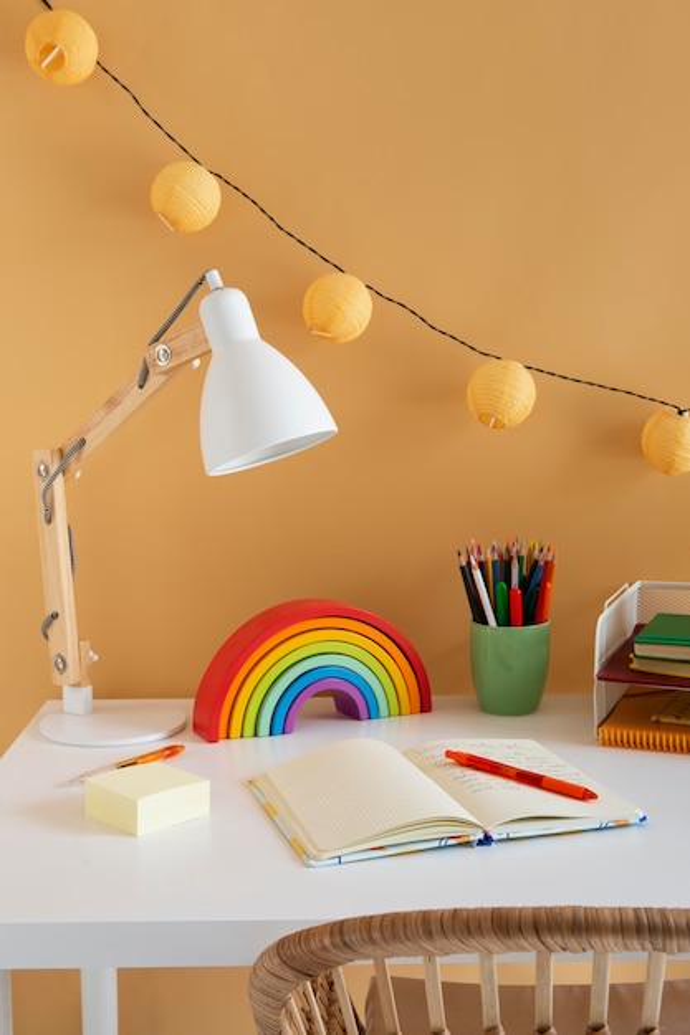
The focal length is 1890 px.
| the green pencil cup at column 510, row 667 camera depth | 183 centimetres |
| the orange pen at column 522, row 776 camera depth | 161 centimetres |
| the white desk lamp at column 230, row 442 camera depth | 159 centimetres |
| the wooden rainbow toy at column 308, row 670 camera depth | 180 centimetres |
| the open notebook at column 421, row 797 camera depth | 153 centimetres |
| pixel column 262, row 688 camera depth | 179 centimetres |
